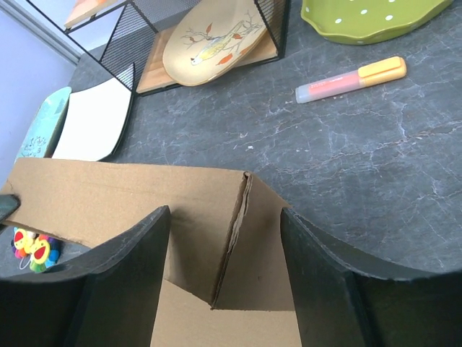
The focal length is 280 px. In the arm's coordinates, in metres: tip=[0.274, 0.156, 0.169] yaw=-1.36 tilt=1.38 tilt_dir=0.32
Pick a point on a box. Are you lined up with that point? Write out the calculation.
Box: at (225, 254)
Going straight down, the gripper lands at: (226, 213)
Offset right in the image ≈ 0.007 m
Offset up in the image ≈ -0.024 m
Image right, in the arm's axes = (cos(yaw), sin(yaw)) = (cos(-1.36), sin(-1.36)) = (0.209, -0.978)
Image up, in the arm's axes = (-sin(yaw), cos(yaw)) = (0.978, 0.209)
Move = offset right · image right + offset up · image up = 0.007 · (0.209, -0.978) + (-0.024) · (0.978, 0.209) = (-0.022, -0.012) m
Target = tip + move = (0.274, 0.156) + (-0.022, -0.012) = (0.252, 0.144) m
Length of the move = √((-0.022)² + (-0.012)²) = 0.025 m
Lined up (within 0.02 m)? 0.025 ≥ 0.02, so no
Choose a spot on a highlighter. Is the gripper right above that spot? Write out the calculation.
Highlighter: at (390, 69)
Going straight down, the gripper lands at: (226, 213)
Offset right in the image ≈ 0.118 m
Offset up in the image ≈ 0.182 m
Image right, in the arm's axes = (cos(yaw), sin(yaw)) = (cos(-1.36), sin(-1.36)) = (0.209, -0.978)
Image up, in the arm's axes = (-sin(yaw), cos(yaw)) = (0.978, 0.209)
Move = offset right · image right + offset up · image up = 0.118 · (0.209, -0.978) + 0.182 · (0.978, 0.209) = (0.203, -0.077) m
Target = tip + move = (0.274, 0.156) + (0.203, -0.077) = (0.477, 0.079) m
Length of the move = √(0.203² + (-0.077)²) = 0.217 m
Lined up (within 0.02 m)? 0.217 ≥ 0.02, so no
